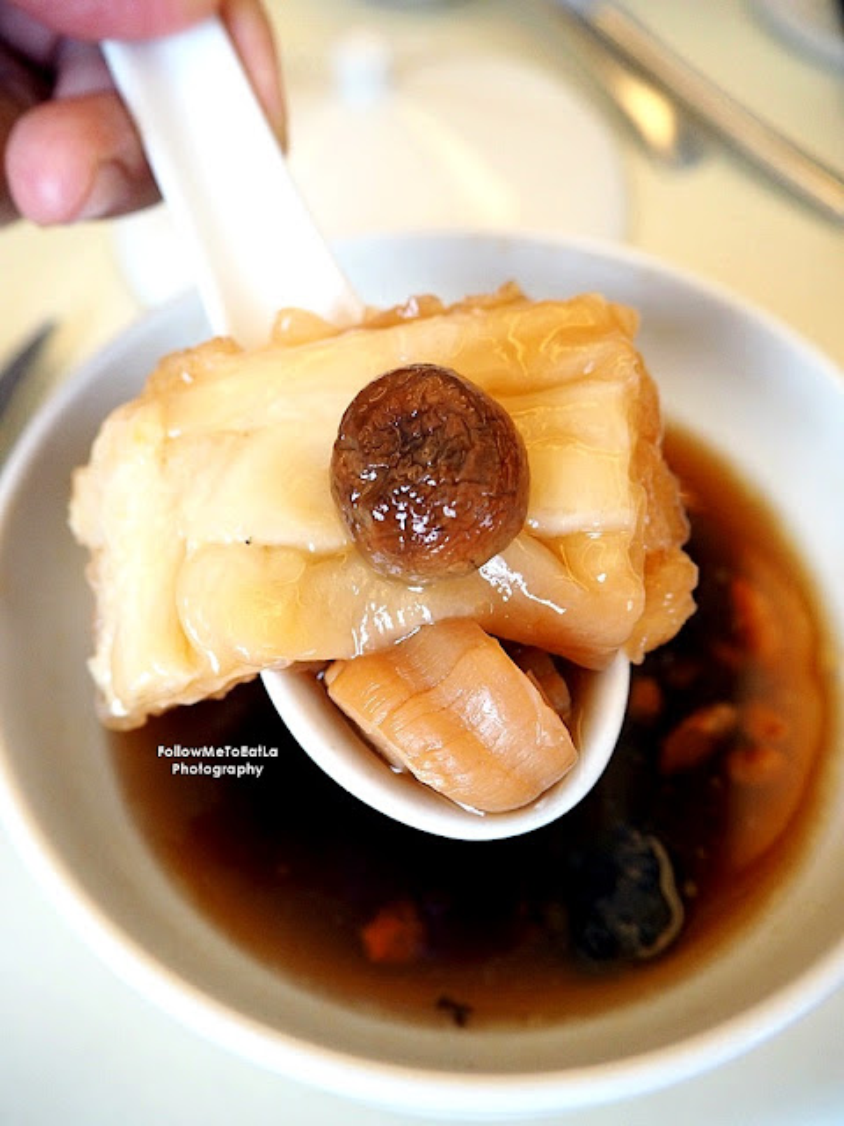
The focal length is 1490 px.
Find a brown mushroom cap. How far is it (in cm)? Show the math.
Location: (428, 474)
Edges: (401, 368), (454, 574)
Size in pixels = √((454 − 401)² + (574 − 368)²) = 213 px
Real size ≈ 2.2 cm
Distance = focal length × real size / size in pixels = 1490 × 2.2 / 213 = 15.4 cm
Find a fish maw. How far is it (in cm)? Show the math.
Location: (282, 541)
Edges: (87, 546), (662, 456)
Size in pixels = √((662 − 87)² + (546 − 456)²) = 582 px
Real size ≈ 6.7 cm
Distance = focal length × real size / size in pixels = 1490 × 6.7 / 582 = 17.2 cm
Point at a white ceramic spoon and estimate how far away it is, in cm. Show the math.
Location: (243, 301)
Edges: (166, 41), (489, 836)
Size in pixels = √((489 − 166)² + (836 − 41)²) = 858 px
Real size ≈ 11.4 cm
Distance = focal length × real size / size in pixels = 1490 × 11.4 / 858 = 19.8 cm
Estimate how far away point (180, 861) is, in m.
0.20
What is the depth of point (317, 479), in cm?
16.9
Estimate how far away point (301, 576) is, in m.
0.17
